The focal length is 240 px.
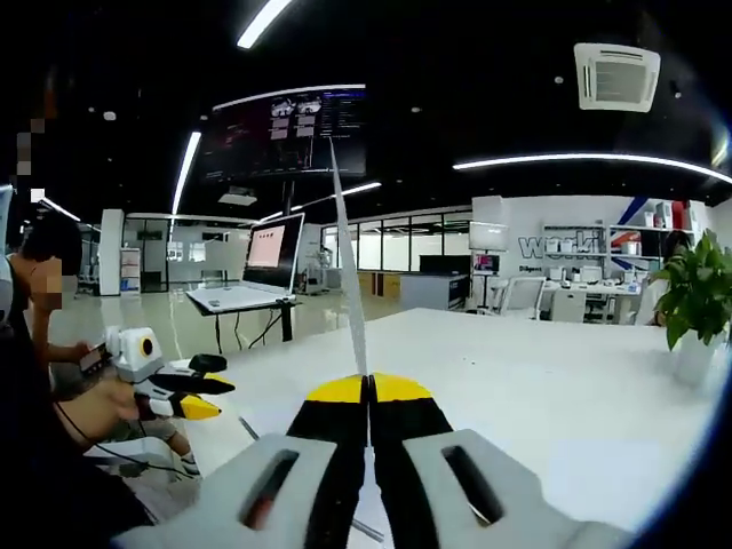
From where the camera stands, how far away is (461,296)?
487.4 centimetres

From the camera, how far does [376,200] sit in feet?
19.380

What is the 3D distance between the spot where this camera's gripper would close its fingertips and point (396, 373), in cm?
42.7

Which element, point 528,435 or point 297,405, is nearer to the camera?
point 528,435

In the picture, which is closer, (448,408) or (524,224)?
(448,408)

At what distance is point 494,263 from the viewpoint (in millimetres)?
2823

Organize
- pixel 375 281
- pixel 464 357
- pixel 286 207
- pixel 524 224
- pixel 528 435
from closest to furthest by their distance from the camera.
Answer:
pixel 528 435 < pixel 464 357 < pixel 286 207 < pixel 524 224 < pixel 375 281

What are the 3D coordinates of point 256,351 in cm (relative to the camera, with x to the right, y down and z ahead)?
(-31.0, 22.7, 60.4)

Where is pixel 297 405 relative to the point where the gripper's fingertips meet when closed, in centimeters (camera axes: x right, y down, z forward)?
(-12.7, 17.0, 22.0)

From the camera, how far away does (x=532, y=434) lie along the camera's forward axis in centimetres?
23.5

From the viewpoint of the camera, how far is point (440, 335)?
79.7 cm

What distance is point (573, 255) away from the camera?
11.480 feet

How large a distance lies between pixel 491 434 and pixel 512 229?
5343 millimetres

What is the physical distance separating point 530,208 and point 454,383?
524.8cm

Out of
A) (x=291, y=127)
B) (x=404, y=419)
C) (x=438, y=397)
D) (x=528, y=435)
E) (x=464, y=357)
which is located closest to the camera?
(x=404, y=419)

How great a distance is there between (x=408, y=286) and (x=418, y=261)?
116.5cm

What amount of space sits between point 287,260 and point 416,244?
215.02 inches

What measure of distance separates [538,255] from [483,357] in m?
4.901

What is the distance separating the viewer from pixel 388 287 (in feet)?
19.015

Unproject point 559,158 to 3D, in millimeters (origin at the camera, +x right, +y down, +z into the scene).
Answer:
(2706, -1582, 2292)

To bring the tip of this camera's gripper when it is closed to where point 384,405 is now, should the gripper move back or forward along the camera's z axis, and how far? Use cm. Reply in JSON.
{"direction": "back", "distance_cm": 4.8}

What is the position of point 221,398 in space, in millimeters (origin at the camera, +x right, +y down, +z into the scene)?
(-271, 238, 344)

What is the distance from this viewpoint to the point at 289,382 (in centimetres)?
44.8

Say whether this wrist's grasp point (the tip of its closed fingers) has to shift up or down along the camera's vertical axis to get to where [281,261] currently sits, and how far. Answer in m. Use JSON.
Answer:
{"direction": "up", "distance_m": 0.085}

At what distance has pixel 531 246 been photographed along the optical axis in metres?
4.265

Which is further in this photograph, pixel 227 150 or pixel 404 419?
pixel 227 150

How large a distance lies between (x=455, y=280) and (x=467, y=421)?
15.353ft
